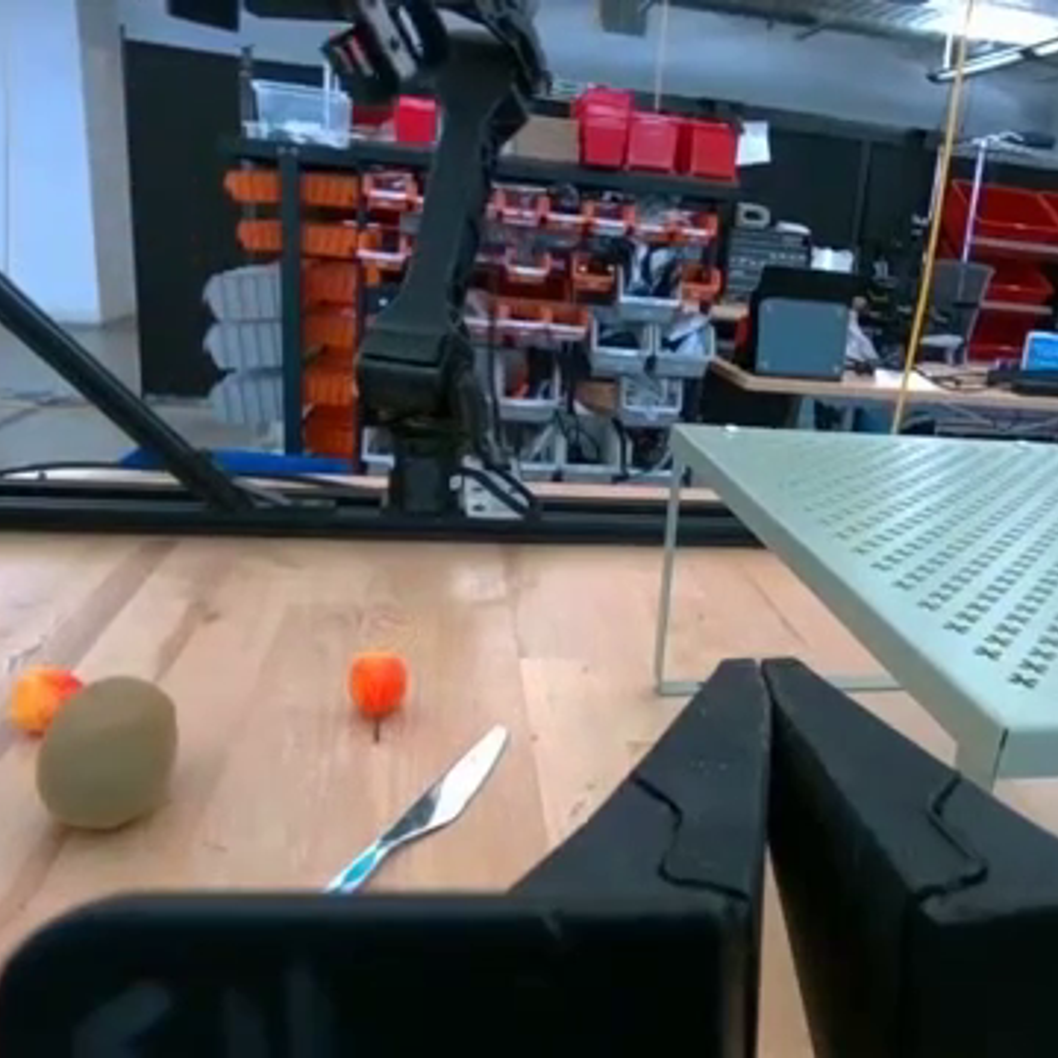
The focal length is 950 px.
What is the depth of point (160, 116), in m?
4.330
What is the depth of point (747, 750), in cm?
7.8
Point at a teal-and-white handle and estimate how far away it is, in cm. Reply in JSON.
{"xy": [374, 853], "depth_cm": 37.2}
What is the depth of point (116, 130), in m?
4.649
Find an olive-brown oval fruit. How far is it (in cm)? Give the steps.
Location: (107, 750)
Opposite edges: (107, 680), (107, 827)
Apparent span = 827 - 680 = 147 px
True span ≈ 6.0 cm
Depth = focal length × true span / apparent span = 950 × 6.0 / 147 = 38.8 cm
